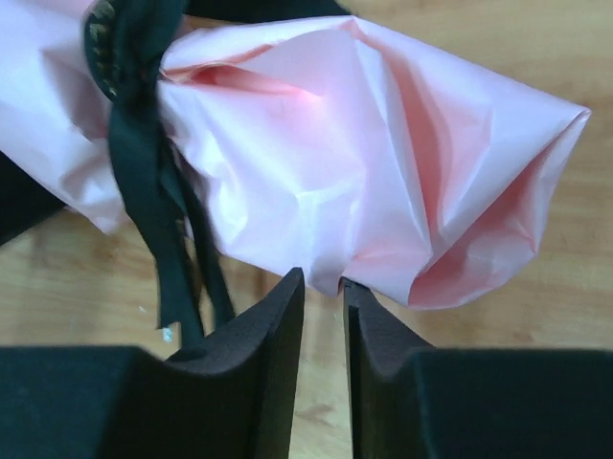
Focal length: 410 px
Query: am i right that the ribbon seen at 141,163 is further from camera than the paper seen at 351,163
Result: yes
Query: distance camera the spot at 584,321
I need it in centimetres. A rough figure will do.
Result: 17cm
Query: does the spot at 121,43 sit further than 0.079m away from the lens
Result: yes
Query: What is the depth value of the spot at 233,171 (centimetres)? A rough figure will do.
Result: 17cm
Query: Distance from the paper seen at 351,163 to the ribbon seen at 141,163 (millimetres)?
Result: 100mm
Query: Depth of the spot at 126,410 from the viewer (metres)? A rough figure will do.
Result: 0.03m
